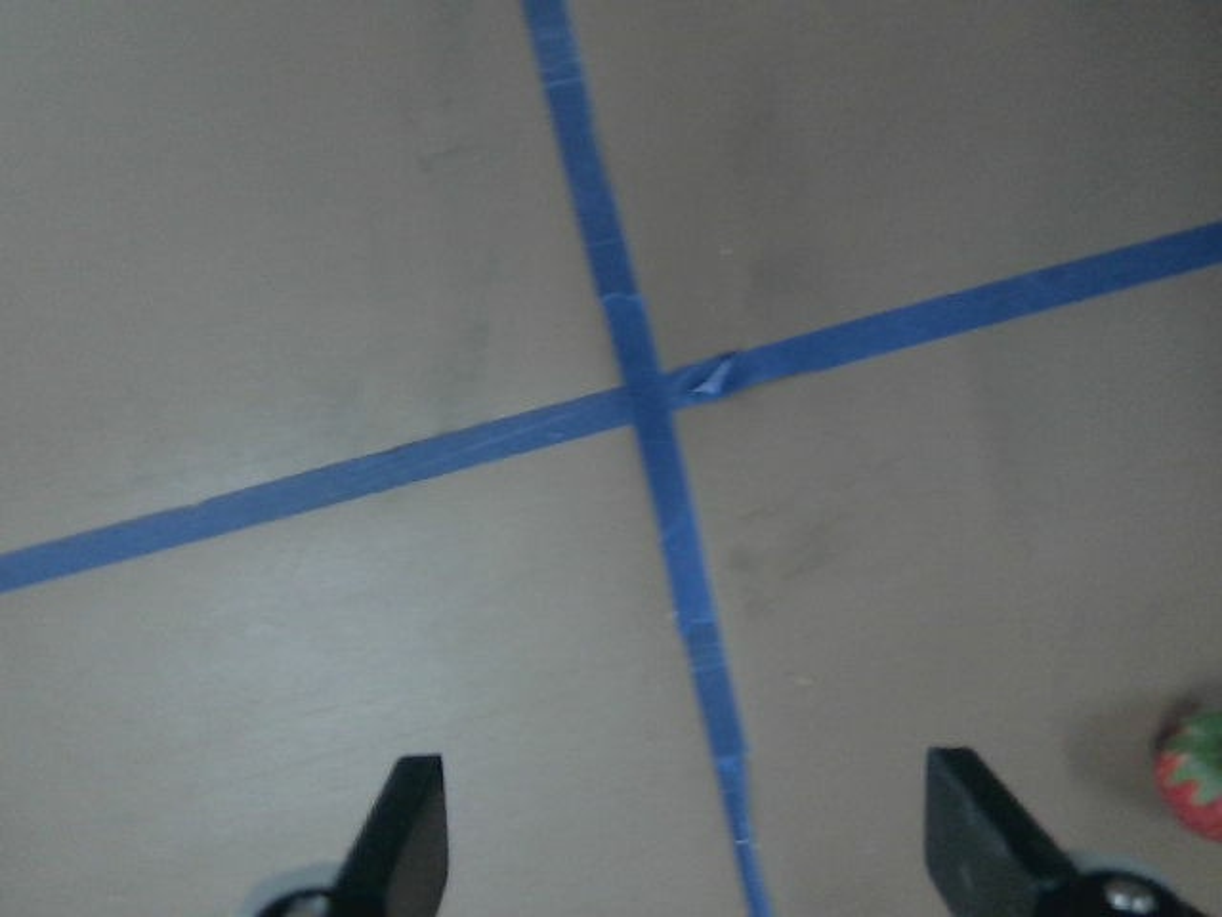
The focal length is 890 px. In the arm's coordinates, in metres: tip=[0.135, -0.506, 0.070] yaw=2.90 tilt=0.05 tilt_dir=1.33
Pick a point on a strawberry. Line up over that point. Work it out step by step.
Strawberry: pixel (1190, 753)
Going straight down, the gripper lands at: (662, 637)
Gap right in the picture: about 0.134 m
Gap up in the picture: about -0.029 m
Picture right, in the arm's axes = (cos(yaw), sin(yaw)) = (cos(2.90), sin(2.90)) = (-0.971, 0.239)
Picture up, in the arm's axes = (-sin(yaw), cos(yaw)) = (-0.239, -0.971)
Move = gap right * picture right + gap up * picture up = 0.134 * (-0.971, 0.239) + (-0.029) * (-0.239, -0.971) = (-0.123, 0.060) m
Goal = tip + move = (0.135, -0.506) + (-0.123, 0.060) = (0.012, -0.446) m
Distance to move = sqrt((-0.123)^2 + 0.060^2) = 0.137 m
Lined up to begin with (within 0.02 m)? 0.137 >= 0.02, so no
